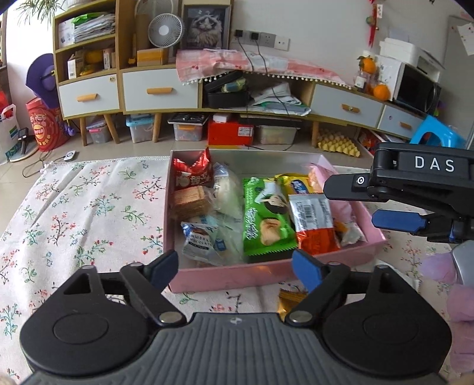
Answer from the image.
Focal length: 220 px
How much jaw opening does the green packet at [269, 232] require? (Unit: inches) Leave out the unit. 2.0
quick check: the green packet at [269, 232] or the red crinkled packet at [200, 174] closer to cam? green packet
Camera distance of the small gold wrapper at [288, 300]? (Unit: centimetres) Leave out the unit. 19.8
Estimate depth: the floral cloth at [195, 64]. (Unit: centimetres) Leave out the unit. 82.7
